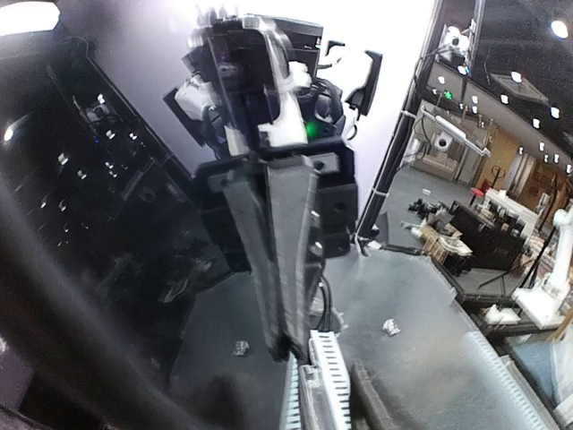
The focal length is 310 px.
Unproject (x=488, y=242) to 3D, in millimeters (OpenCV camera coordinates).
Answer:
(2294, 283, 2825)

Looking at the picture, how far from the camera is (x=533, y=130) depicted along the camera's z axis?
425.9cm

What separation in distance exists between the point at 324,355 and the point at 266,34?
41.5 centimetres

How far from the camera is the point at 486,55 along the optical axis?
143.85 inches

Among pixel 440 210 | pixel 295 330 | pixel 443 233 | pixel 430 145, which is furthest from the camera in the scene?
pixel 440 210

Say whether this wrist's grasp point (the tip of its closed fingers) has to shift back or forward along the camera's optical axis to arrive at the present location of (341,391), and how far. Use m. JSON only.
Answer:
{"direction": "forward", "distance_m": 0.262}

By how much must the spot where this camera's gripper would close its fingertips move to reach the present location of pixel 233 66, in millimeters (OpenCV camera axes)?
(-20, -111, 15)

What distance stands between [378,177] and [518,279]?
349.2 cm

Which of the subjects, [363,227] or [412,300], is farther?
[363,227]

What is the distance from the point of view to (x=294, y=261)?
0.12 meters

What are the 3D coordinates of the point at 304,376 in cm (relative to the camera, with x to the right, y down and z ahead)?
(3.4, 21.0, 36.6)

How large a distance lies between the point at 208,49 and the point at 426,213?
4.23m

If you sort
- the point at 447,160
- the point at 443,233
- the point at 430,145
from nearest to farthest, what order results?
the point at 430,145 < the point at 443,233 < the point at 447,160

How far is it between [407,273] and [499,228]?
300.8cm

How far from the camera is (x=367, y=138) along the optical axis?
0.67 meters

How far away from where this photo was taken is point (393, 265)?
72.8 cm

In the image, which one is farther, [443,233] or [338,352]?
[443,233]

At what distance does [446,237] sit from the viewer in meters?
2.90

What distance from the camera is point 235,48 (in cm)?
10.1

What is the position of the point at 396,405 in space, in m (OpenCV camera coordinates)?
(0.160, 0.258, 0.345)

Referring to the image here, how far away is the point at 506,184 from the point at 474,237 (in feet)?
10.11

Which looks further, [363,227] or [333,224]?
[363,227]

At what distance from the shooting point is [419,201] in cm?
424.5

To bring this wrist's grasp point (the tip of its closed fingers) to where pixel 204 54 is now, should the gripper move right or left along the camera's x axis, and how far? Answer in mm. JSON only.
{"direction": "left", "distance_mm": 30}

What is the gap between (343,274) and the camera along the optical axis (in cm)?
62.9

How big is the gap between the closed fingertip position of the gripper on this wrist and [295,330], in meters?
0.02

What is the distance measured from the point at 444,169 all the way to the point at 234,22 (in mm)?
6572
